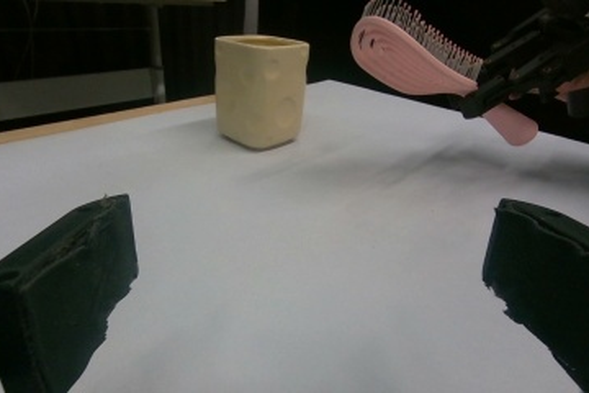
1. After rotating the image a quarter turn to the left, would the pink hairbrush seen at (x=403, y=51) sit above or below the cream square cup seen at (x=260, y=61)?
above
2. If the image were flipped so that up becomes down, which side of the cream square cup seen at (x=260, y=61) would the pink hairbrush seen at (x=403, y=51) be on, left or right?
right
